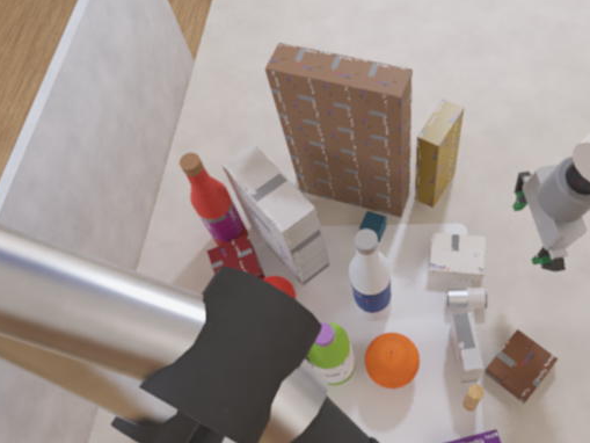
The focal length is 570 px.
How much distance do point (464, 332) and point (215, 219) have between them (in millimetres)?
425

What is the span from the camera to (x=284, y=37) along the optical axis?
4.180 feet

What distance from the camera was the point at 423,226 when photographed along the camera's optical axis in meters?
0.990

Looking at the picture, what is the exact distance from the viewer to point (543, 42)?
1.155 meters

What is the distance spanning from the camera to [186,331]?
43.3 centimetres

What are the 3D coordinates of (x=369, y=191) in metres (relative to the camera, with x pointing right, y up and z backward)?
(0.127, 0.050, -0.972)

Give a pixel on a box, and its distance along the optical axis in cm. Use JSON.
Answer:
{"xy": [457, 256], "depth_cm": 91.9}

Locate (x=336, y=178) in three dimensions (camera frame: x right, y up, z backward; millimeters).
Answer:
(72, 73, -975)

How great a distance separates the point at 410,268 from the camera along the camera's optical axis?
95.5 centimetres

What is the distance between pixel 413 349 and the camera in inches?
32.34

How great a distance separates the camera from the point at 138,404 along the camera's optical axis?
70.7 cm

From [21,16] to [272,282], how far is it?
225.9 centimetres

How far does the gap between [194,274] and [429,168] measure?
0.443 metres

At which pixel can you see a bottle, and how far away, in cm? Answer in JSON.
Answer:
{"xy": [333, 354], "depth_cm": 77.6}

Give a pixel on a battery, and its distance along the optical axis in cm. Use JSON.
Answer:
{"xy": [467, 298], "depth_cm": 87.8}

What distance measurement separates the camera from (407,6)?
4.152ft

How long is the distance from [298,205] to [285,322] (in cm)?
40.1
